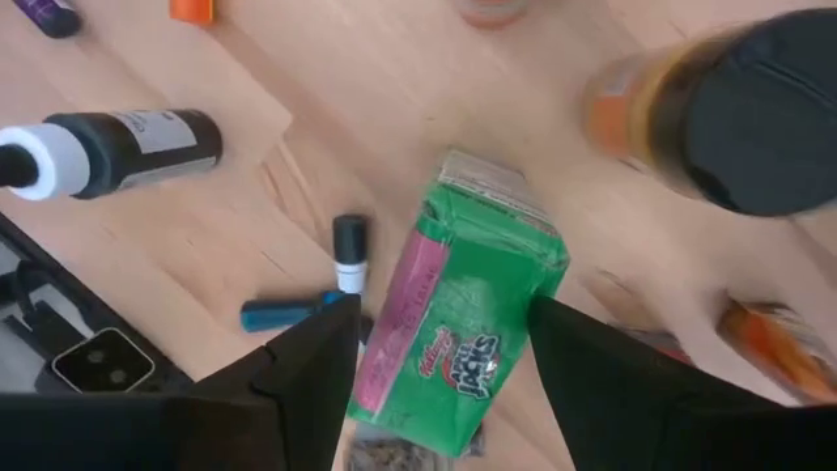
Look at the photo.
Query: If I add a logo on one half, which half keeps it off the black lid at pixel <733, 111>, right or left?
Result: left
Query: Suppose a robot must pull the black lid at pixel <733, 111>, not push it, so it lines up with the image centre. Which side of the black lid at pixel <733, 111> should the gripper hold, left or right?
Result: left
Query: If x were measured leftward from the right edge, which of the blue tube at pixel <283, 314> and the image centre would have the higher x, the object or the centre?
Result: the object
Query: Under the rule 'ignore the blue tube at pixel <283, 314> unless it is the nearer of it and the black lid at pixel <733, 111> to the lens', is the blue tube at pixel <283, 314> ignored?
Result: yes
